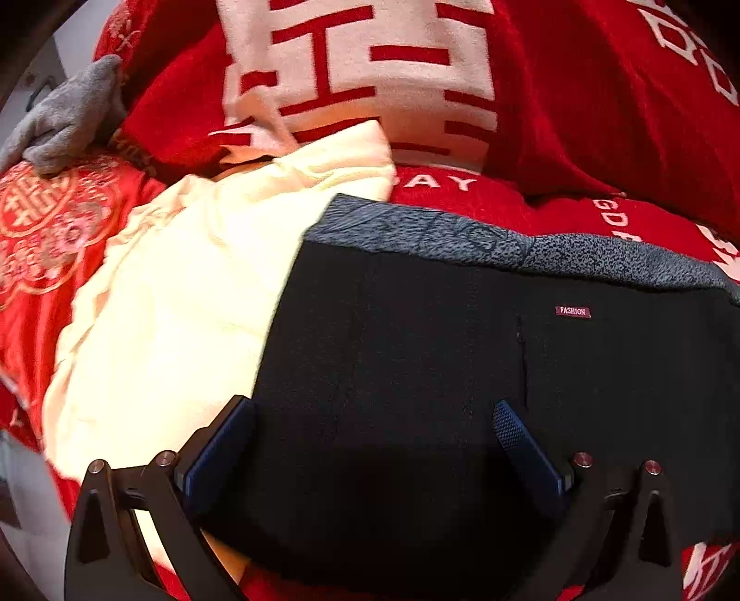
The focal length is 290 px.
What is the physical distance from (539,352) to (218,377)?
154 millimetres

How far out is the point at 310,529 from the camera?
83mm

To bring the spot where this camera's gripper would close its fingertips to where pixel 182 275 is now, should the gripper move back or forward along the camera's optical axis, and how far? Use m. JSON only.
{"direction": "forward", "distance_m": 0.046}

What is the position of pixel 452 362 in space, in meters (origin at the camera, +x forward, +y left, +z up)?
(0.111, -0.032, -0.019)

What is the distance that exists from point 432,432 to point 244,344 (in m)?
0.103

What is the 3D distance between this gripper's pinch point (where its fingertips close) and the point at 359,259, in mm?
63

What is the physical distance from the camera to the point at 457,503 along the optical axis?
0.084 m

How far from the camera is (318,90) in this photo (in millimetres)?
220

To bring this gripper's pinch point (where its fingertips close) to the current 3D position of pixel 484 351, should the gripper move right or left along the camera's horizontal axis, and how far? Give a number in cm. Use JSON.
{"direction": "right", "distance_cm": 4.7}

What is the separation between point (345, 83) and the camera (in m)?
0.212

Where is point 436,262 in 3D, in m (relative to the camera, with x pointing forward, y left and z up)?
(0.134, -0.031, 0.026)

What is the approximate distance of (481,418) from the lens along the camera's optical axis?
100mm

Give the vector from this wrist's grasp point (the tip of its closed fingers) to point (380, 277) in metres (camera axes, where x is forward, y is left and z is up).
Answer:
(0.003, -0.004, 0.053)

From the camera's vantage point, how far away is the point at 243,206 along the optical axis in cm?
21.4

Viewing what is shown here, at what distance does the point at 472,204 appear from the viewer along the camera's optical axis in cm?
23.5

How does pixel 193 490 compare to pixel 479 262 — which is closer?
pixel 193 490

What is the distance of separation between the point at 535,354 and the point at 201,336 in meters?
0.173

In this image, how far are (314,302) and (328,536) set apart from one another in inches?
3.97

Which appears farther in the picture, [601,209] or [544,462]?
[601,209]

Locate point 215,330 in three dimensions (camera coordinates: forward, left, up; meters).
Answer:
(0.147, 0.090, -0.008)

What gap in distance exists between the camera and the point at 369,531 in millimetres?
82

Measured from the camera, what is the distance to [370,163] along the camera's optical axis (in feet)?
0.725

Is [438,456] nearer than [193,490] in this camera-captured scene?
No

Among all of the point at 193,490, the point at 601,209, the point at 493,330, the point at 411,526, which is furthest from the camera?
the point at 601,209

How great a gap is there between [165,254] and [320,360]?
19.0 cm

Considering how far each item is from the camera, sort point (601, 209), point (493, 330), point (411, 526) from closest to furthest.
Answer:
1. point (411, 526)
2. point (493, 330)
3. point (601, 209)

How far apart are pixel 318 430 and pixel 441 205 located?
20.6cm
